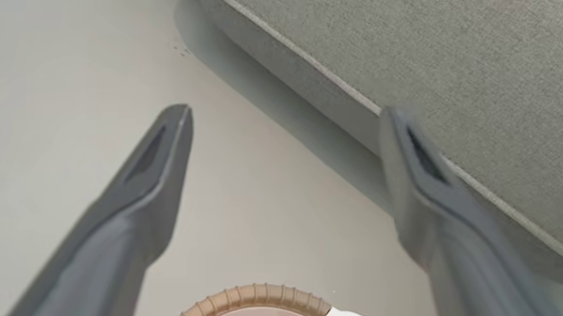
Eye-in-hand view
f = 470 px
Depth of the grey seat seen at (522, 14) from the viewer? -> 33.0 cm
Compare pixel (102, 3) with pixel (87, 155): which one is closer to the camera? -> pixel (87, 155)
Find the depth of pixel (49, 71). -> 51.3 cm
pixel (361, 79) further than 20 cm from cam -> yep
From where the camera stands, is pixel (452, 126) or pixel (246, 79) closer? -> pixel (452, 126)
